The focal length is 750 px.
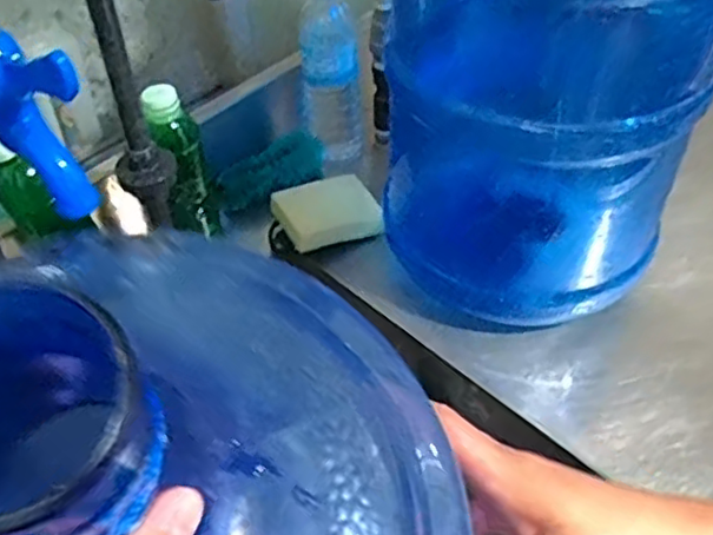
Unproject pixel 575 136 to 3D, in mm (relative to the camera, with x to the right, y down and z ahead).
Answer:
(152, -91, 536)

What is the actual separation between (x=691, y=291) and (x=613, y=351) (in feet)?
0.355

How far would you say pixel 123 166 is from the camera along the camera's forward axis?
0.644 metres

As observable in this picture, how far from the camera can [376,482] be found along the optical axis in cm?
25.1

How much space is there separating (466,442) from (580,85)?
0.279 metres

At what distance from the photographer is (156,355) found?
0.821 feet

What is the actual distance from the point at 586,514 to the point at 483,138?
1.019 feet

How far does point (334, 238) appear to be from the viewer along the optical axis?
2.454 feet

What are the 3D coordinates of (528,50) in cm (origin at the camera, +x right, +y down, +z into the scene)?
(11.1, -14.1, 49.8)

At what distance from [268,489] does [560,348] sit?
0.508 metres

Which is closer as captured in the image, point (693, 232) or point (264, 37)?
point (693, 232)

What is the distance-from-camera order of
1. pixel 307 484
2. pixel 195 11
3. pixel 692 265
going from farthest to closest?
1. pixel 195 11
2. pixel 692 265
3. pixel 307 484

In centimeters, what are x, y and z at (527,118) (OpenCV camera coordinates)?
(11.8, -10.3, 53.0)

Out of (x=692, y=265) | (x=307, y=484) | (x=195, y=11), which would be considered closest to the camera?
(x=307, y=484)

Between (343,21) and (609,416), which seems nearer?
(609,416)

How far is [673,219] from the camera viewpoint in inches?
31.04

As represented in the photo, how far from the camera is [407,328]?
0.703m

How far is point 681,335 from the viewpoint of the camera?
0.705m

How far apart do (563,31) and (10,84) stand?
332mm

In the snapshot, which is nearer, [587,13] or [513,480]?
[513,480]

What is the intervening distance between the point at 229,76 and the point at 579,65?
52.1cm

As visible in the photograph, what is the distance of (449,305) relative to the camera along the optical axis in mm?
704

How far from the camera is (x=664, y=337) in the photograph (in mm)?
706
